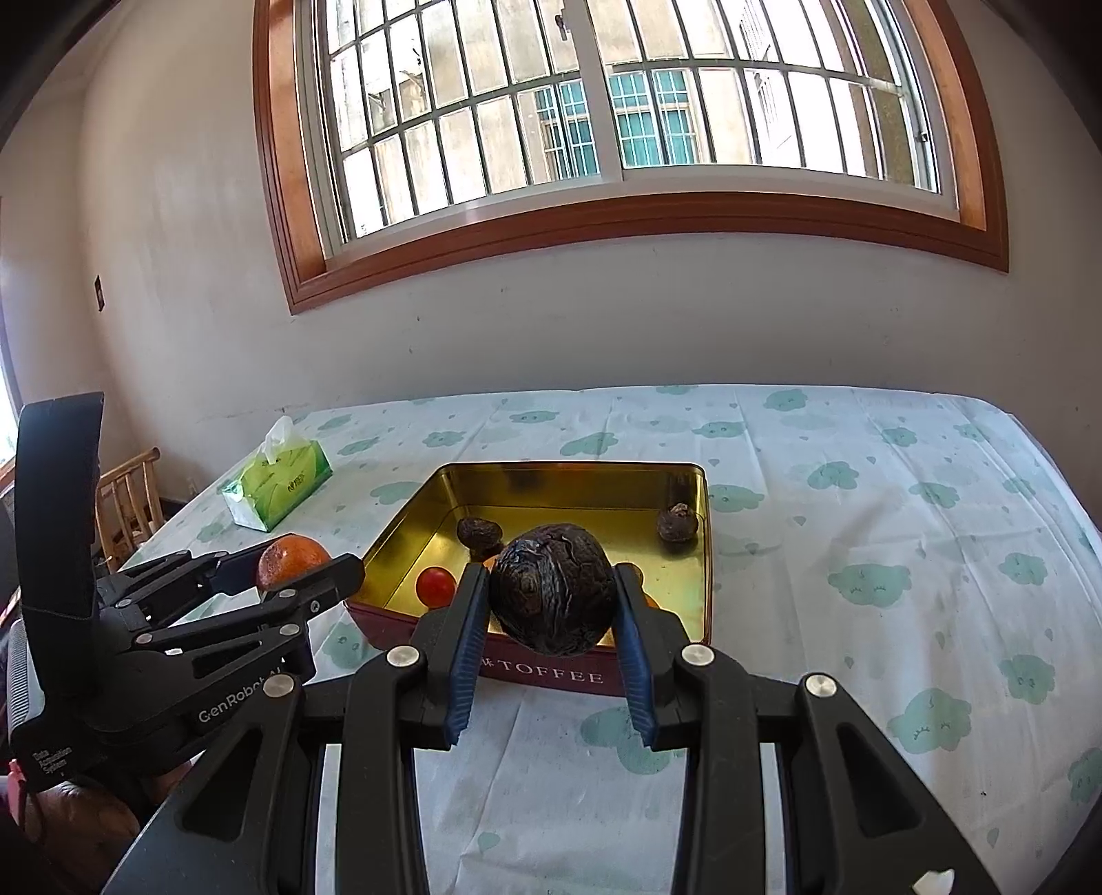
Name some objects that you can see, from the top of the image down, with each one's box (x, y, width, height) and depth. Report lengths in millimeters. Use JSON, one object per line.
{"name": "green tissue pack", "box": [218, 417, 114, 114], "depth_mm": 466}
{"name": "red cherry tomato", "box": [415, 567, 42, 42], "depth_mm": 291}

